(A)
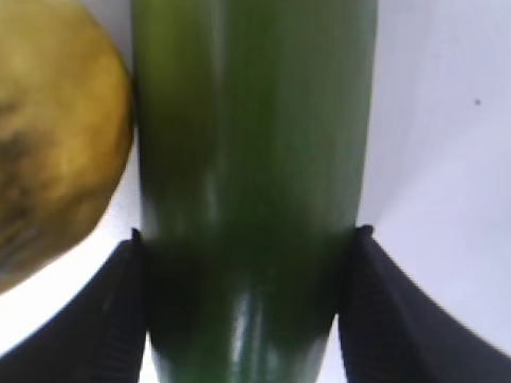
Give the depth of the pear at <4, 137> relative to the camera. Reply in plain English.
Estimated at 70mm.
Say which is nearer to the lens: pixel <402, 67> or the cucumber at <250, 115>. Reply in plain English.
It's the cucumber at <250, 115>.
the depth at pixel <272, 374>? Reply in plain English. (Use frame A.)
Somewhere near 108mm.
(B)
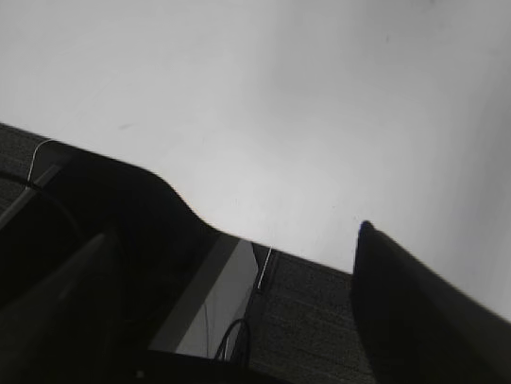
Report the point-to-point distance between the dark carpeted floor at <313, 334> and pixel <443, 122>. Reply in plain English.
Just about 1046mm.
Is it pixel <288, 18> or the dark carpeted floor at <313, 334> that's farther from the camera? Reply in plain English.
The dark carpeted floor at <313, 334> is the farther one.
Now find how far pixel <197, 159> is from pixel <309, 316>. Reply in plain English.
I'd say 1005mm.
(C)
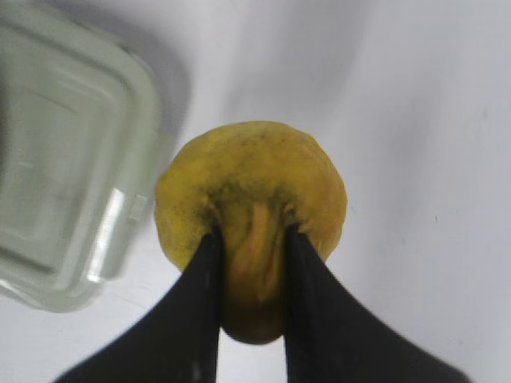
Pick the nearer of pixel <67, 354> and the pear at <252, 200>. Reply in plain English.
The nearer one is the pear at <252, 200>.
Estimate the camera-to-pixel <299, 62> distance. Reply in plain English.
The camera is 246mm from pixel <299, 62>.
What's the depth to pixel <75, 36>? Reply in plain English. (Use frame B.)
Depth: 295mm.
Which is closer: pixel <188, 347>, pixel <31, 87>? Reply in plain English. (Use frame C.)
That would be pixel <188, 347>.
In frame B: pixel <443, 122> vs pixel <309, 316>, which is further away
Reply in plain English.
Pixel <309, 316>.
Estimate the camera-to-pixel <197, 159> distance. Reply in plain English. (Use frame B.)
I'd estimate 302mm.
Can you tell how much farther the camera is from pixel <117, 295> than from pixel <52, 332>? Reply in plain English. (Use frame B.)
I'd say 38mm.
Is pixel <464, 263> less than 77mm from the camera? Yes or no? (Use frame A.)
No
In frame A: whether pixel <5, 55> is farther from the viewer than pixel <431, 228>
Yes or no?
No
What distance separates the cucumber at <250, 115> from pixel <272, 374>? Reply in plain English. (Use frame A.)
I'd say 54mm.
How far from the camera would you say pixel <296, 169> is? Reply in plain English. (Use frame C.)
It's about 124mm away.
